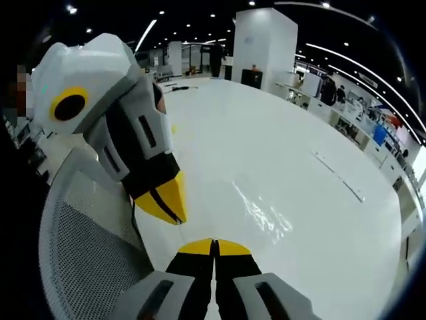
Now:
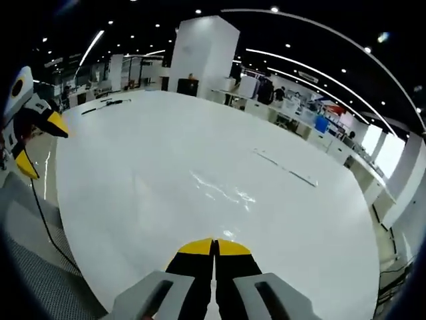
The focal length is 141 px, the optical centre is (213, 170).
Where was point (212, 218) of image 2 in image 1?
[268, 211]
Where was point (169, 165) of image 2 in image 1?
[237, 156]
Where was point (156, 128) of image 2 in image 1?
[224, 118]
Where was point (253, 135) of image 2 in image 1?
[314, 138]
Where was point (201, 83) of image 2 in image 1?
[265, 75]
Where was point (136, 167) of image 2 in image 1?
[206, 153]
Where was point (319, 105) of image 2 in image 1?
[378, 113]
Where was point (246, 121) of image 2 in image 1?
[307, 120]
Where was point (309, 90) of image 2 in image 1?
[369, 94]
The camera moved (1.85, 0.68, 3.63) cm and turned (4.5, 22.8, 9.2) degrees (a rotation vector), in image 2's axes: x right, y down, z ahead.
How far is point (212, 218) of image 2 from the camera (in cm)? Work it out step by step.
Match in image 1: (268, 211)
Lens distortion: too large to triangulate
Depth ≈ 24.6 cm
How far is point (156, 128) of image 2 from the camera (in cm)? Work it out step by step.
Match in image 1: (224, 118)
Lens distortion: too large to triangulate
Depth ≈ 50.2 cm
